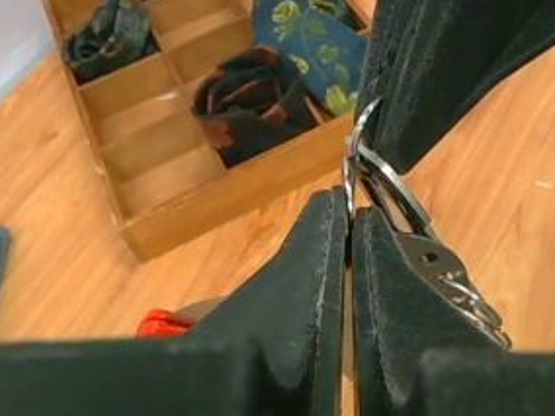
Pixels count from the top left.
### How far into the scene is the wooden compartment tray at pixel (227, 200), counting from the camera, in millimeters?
603

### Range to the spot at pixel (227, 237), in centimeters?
61.2

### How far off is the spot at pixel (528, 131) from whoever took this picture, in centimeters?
59.9

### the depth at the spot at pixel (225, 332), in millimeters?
85

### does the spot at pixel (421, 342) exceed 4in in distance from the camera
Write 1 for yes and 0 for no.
0

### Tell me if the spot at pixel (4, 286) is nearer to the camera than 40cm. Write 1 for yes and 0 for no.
0

